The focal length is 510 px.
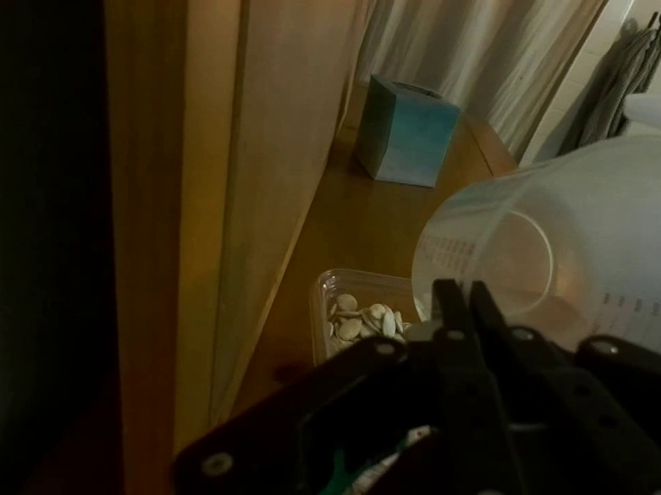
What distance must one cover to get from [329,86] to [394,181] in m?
0.30

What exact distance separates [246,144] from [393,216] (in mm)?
490

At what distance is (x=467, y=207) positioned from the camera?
0.632 ft

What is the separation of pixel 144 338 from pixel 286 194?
7.76 inches

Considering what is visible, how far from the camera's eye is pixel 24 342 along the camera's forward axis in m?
0.27

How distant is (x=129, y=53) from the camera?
13.3cm

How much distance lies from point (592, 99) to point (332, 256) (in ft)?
7.44

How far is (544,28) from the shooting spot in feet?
6.55

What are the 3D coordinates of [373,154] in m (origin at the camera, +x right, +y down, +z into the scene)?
(0.068, -0.145, 0.782)

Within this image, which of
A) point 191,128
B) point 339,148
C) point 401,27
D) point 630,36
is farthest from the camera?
point 630,36

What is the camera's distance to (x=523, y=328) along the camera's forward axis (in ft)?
0.42

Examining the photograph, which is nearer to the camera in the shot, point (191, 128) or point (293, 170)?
point (191, 128)

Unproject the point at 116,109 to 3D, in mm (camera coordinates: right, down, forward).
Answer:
(-57, -37, 141)

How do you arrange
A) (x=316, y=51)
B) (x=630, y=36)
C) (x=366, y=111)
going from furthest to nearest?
(x=630, y=36)
(x=366, y=111)
(x=316, y=51)

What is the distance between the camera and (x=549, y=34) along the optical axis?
2.02 m

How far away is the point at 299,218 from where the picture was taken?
507 millimetres

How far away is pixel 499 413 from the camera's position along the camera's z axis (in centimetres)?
8.9

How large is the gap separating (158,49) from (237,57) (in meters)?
0.04

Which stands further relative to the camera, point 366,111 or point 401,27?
point 401,27

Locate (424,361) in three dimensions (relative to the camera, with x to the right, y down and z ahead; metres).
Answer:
(0.023, 0.028, 0.123)

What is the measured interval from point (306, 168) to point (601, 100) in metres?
2.30

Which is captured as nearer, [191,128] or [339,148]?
[191,128]

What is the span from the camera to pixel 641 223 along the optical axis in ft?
0.66
